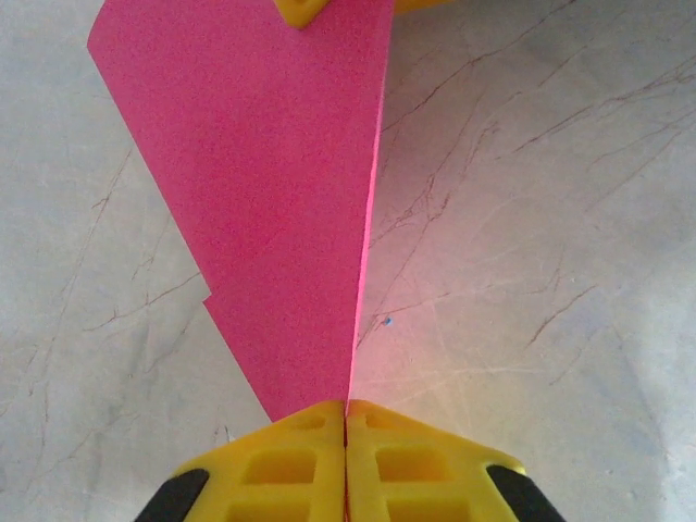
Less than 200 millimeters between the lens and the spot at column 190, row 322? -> Yes
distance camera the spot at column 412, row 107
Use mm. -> Roughly 106 millimeters
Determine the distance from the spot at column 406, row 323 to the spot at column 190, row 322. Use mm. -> Roughly 66 millimeters
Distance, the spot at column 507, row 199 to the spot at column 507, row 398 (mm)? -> Roughly 45 millimeters
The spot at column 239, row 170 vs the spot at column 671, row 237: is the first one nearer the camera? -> No
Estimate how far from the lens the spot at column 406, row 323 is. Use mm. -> Roughly 104 millimeters
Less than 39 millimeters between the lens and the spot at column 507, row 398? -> No
